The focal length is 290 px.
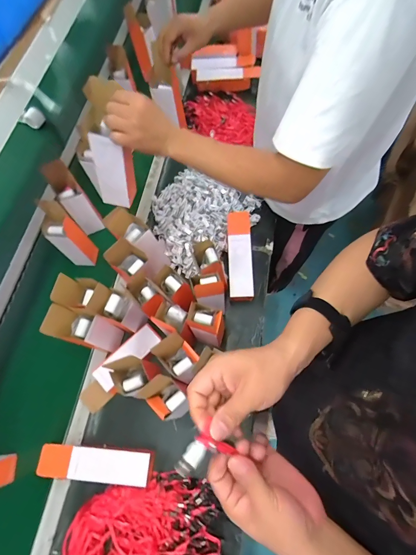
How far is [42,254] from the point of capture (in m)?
0.88

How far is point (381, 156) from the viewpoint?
2.057 ft

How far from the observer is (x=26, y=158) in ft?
4.01

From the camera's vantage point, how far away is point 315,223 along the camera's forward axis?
815mm

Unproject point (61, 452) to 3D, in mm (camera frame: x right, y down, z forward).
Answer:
(-330, 395, 656)

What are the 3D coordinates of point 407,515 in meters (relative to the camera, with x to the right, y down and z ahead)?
(0.184, 0.220, 0.269)

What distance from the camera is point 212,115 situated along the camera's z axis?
1091mm

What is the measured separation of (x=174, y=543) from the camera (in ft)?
2.02

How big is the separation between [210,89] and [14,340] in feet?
3.81

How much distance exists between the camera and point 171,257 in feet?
2.87

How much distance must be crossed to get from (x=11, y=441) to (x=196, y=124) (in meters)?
1.17

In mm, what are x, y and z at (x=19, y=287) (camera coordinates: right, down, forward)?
(-565, 30, 868)

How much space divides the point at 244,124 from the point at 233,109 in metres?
0.12

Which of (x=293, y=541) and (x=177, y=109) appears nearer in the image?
(x=293, y=541)

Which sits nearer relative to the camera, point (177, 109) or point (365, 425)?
point (365, 425)

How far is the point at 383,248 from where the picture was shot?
1.235 ft

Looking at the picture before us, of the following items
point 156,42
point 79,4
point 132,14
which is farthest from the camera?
point 132,14

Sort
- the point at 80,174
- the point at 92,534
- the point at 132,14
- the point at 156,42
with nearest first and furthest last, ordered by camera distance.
the point at 92,534
the point at 156,42
the point at 80,174
the point at 132,14

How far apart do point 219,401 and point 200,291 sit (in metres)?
0.32

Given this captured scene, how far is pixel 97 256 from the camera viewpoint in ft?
2.95

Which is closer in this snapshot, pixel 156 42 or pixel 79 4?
pixel 79 4

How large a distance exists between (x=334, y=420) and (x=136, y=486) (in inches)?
19.85

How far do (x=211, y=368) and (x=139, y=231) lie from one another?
0.49 m
